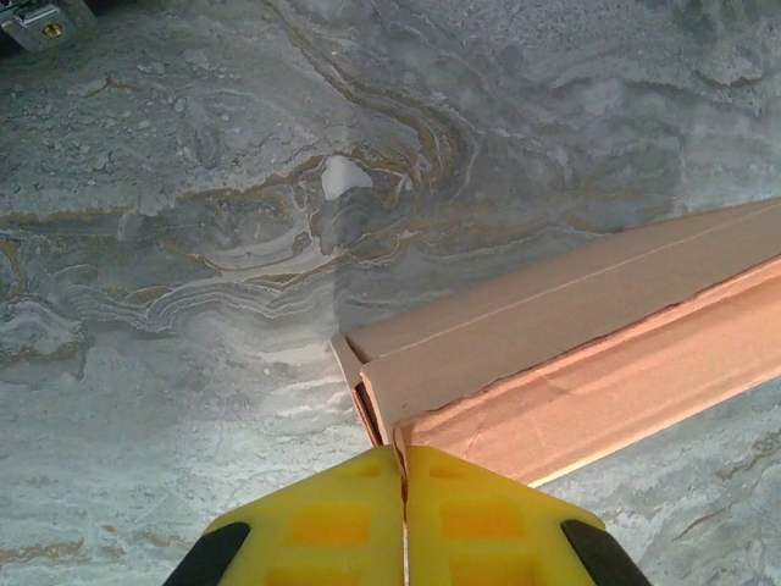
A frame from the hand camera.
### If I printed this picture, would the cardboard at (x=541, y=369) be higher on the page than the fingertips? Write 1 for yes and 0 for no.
1.

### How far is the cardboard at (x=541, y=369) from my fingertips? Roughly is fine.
Estimated at 4 centimetres.

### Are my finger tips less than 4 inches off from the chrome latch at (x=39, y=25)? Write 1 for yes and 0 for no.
0

